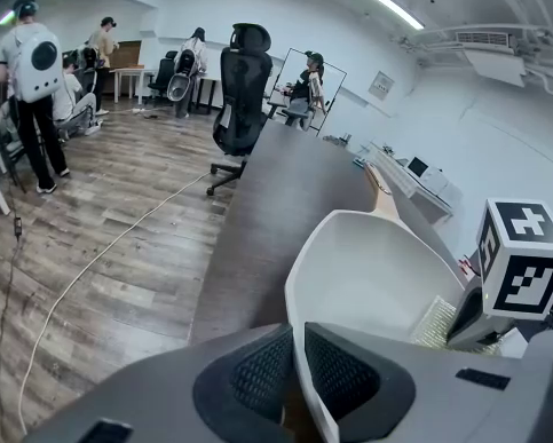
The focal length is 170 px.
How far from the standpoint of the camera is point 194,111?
11.163 feet

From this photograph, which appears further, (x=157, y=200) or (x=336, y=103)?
(x=336, y=103)

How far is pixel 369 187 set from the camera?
63.5cm

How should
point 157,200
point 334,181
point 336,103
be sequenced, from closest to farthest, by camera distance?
point 334,181 < point 157,200 < point 336,103

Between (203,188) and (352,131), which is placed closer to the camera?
(203,188)

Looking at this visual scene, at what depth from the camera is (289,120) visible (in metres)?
1.218

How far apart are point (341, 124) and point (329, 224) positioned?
188.38 inches

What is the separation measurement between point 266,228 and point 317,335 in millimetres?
205

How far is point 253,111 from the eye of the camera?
3.669ft

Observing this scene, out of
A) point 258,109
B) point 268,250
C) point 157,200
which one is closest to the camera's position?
point 268,250

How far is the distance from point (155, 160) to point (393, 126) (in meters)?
5.033

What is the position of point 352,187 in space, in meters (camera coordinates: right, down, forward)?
(0.253, -0.121, 0.554)

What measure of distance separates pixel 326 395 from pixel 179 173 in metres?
1.937

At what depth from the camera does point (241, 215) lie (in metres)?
0.281

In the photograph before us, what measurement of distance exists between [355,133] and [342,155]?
4.125 m

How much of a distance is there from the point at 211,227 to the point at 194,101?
12.841 ft

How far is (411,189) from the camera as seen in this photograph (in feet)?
5.438

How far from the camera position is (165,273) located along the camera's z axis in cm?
90.1

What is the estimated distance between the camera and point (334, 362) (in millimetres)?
66

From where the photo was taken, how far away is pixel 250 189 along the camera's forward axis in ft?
1.129

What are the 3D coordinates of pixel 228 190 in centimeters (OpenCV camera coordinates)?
(-45.5, -29.6, 163.8)

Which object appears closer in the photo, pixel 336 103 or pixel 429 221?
pixel 429 221

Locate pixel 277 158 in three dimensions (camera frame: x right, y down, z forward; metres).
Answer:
(0.001, -0.189, 0.512)
